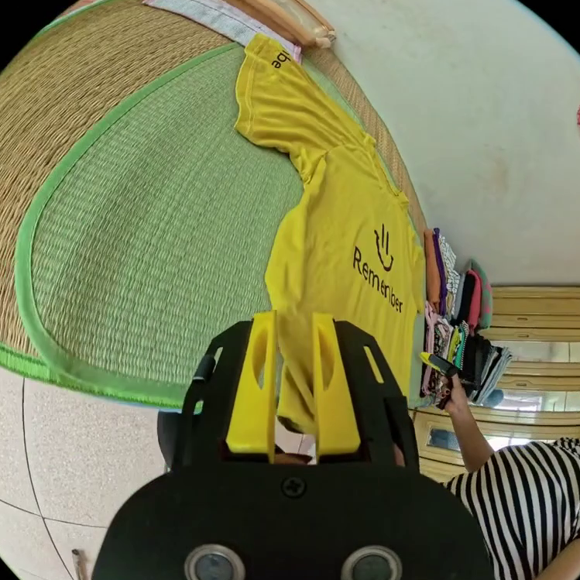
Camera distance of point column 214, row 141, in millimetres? 287 mm
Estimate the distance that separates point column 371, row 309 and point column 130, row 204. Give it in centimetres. 61.8 cm
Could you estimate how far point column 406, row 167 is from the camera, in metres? 1.269 m
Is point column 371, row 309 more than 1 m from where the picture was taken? No
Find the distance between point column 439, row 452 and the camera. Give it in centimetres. 169.0 cm
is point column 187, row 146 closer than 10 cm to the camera No
